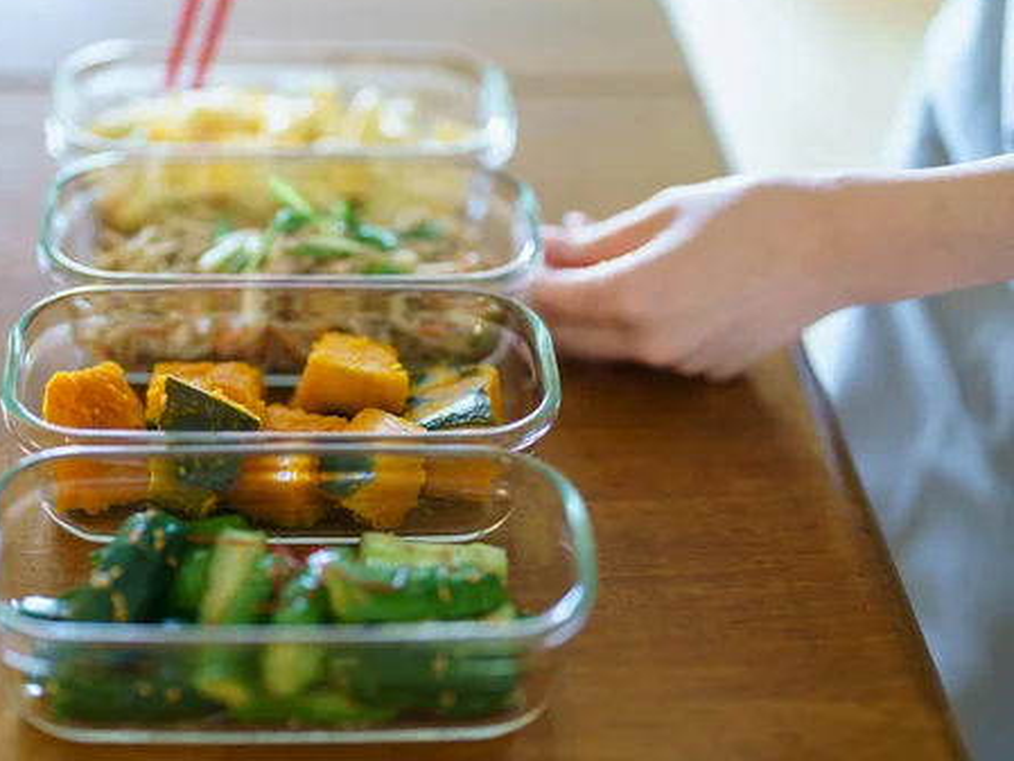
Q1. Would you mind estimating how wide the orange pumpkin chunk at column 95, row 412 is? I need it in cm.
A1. Approximately 3.2 centimetres.

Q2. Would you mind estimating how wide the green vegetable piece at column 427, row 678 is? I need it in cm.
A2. Approximately 1.9 centimetres.

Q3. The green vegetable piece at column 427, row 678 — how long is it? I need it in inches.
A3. I'd say 2.1 inches.

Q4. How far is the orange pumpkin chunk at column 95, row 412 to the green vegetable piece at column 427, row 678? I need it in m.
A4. Just about 0.151 metres.

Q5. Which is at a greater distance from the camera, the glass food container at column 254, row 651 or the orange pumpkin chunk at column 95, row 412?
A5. The more distant is the orange pumpkin chunk.

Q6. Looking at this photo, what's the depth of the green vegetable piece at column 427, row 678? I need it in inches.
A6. The green vegetable piece at column 427, row 678 sits about 22.2 inches away.

